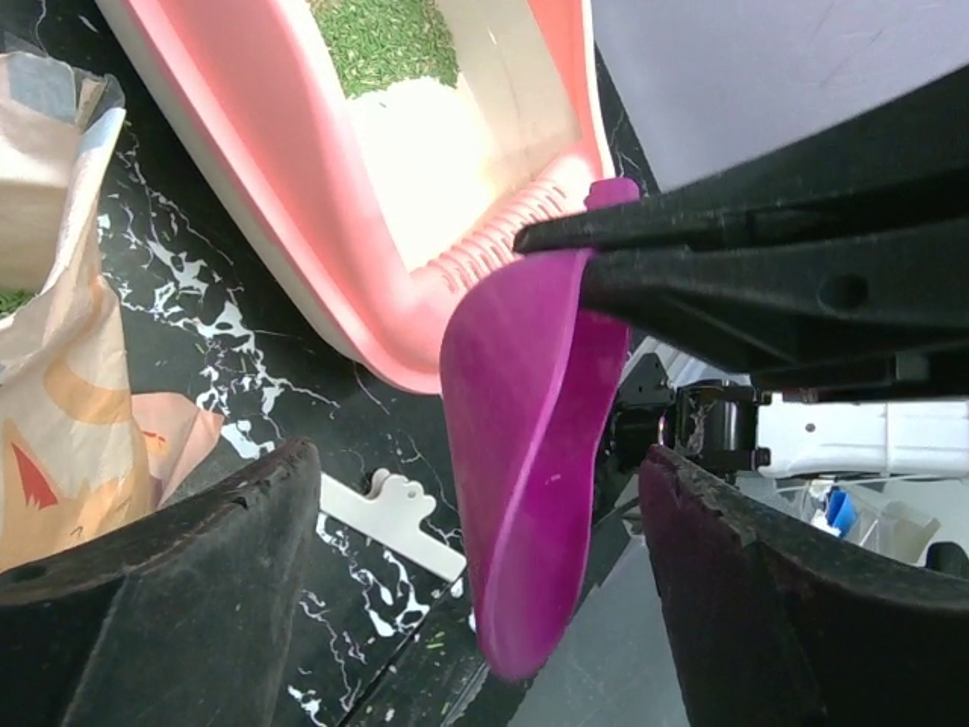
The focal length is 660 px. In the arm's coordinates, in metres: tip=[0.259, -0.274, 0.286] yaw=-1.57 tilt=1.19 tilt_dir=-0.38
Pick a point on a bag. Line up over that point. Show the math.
Bag: pixel (9, 461)
Where the gripper would land: (475, 447)
Gap right in the picture ≈ -0.070 m
Gap up in the picture ≈ -0.003 m
Picture right, in the arm's axes = (cos(yaw), sin(yaw)) = (cos(-1.57), sin(-1.57)) = (0.001, -1.000)
Picture up, in the arm's axes = (-sin(yaw), cos(yaw)) = (1.000, 0.001)
Move = gap right × picture right + gap up × picture up = -0.070 × (0.001, -1.000) + (-0.003) × (1.000, 0.001) = (-0.003, 0.070) m
Goal = tip + move = (0.259, -0.274) + (-0.003, 0.070) = (0.256, -0.204) m
Length of the move = √((-0.003)² + 0.070²) = 0.070 m
Already lined up (within 0.02 m)? 0.070 ≥ 0.02, so no
